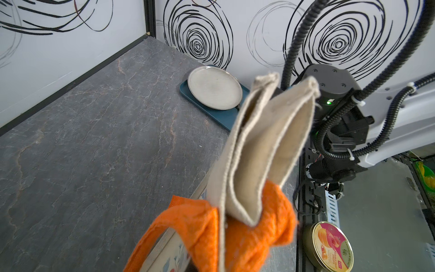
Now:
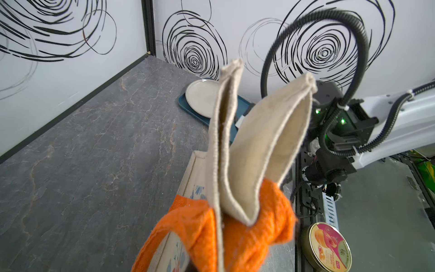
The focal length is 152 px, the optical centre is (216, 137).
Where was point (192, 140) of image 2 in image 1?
[193, 131]
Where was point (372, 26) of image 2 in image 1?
[393, 17]
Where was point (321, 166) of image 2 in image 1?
[327, 164]
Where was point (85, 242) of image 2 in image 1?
[78, 236]
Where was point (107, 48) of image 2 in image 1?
[102, 24]
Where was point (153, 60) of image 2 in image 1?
[153, 42]
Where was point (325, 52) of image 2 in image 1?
[339, 43]
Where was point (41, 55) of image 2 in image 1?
[26, 26]
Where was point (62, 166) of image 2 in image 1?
[52, 153]
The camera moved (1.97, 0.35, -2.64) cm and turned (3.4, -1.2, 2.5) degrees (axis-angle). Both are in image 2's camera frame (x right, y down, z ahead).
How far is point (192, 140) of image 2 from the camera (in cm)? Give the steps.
Match in image 1: (193, 131)
Lens distortion: small
Corrected for the turn = (193, 131) rotated by (-3.4, 1.2, -2.5) degrees = (196, 141)
Parallax in x = 196 - 192 = 4 px, too small to triangulate
Depth ≈ 48.9 cm
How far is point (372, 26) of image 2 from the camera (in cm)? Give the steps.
Match in image 1: (393, 17)
Lens distortion: small, but non-square pixels can throw off triangulation
Depth ≈ 44.5 cm
